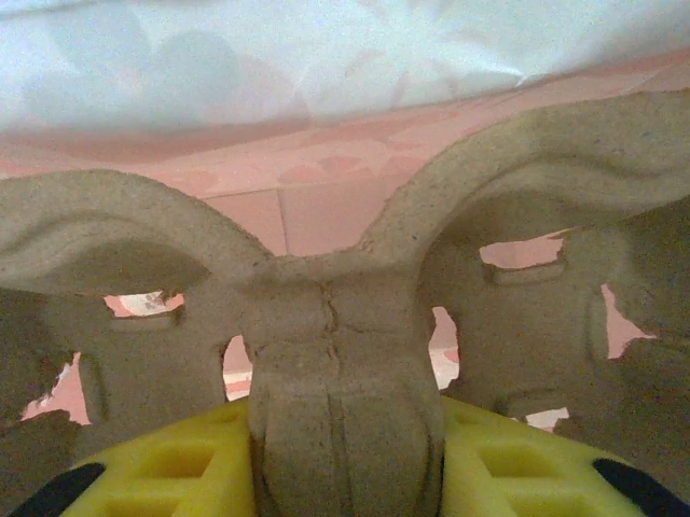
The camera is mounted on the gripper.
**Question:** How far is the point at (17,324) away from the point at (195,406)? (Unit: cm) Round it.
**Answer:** approx. 5cm

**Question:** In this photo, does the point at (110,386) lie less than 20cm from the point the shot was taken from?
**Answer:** yep

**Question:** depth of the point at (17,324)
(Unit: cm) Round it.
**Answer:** approx. 10cm

